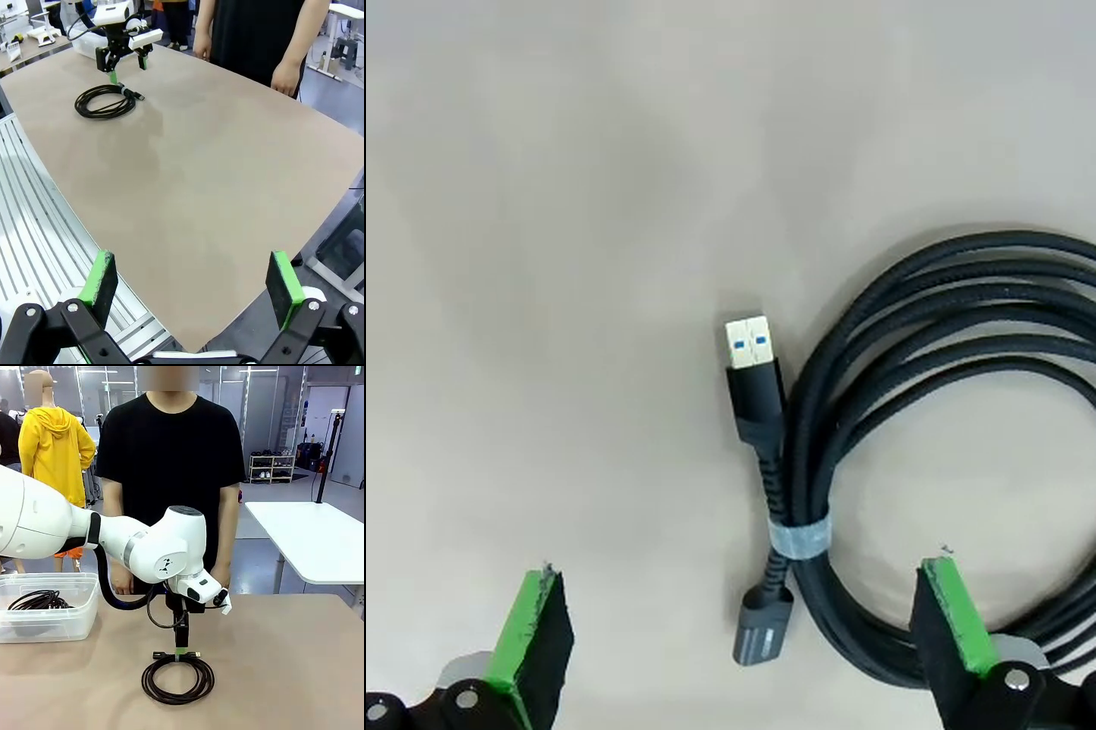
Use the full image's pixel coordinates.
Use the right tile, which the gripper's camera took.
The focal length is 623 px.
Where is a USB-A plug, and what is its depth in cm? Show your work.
Position in the image: (747, 353)
Edge pixels: (741, 319), (769, 455)
Size in pixels = sqrt((769 - 741)^2 + (455 - 319)^2) = 139 px
Physical size ≈ 3.8 cm
Distance from the camera = focal length * physical size / size in pixels = 623 * 3.8 / 139 = 17.0 cm
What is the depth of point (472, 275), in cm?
16.3
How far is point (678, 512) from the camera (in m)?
0.195
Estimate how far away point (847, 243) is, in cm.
15.6
